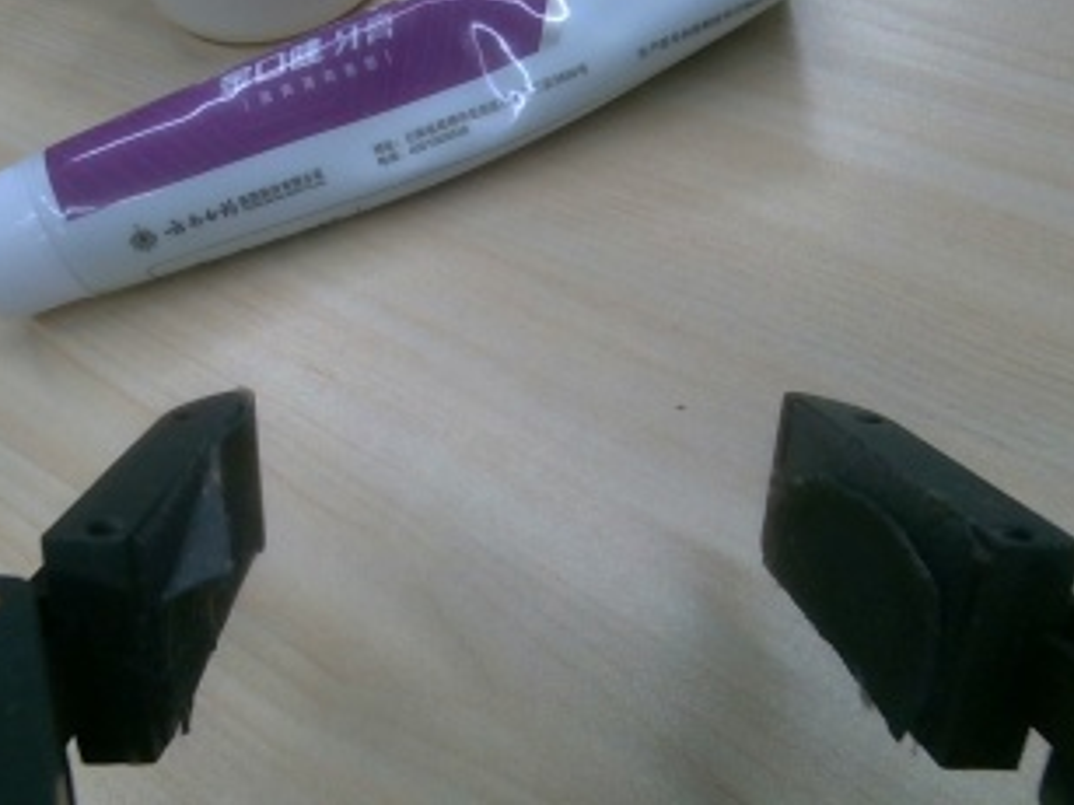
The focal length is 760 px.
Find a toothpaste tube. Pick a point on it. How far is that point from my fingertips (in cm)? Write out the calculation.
Where the fingertips would meet: pixel (503, 429), depth ≈ 11.2 cm
Toothpaste tube: pixel (386, 99), depth ≈ 14.9 cm
Ahead = object depth − fingertip depth = 14.9 − 11.2 = 3.7 cm
Right of the fingertips ≈ -2.0 cm
Down from the fingertips ≈ -6.2 cm
Distance = √(ahead² + right² + down²) = √(3.7² + (-2.0)² + (-6.2)²) = 7.5 cm
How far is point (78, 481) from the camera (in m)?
0.140
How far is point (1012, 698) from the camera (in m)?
0.064
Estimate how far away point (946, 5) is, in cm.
17.7
